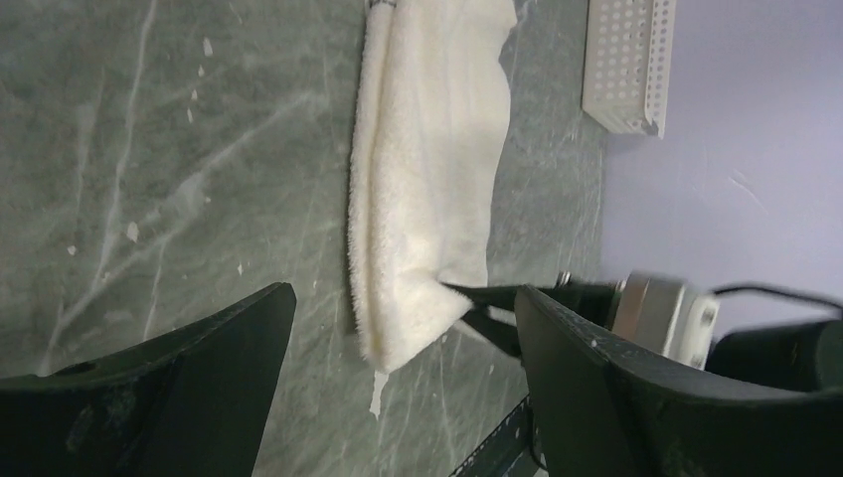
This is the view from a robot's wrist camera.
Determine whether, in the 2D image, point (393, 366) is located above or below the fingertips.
below

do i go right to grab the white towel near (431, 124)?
yes

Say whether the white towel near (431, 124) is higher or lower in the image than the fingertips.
higher

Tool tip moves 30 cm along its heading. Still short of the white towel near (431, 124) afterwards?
no

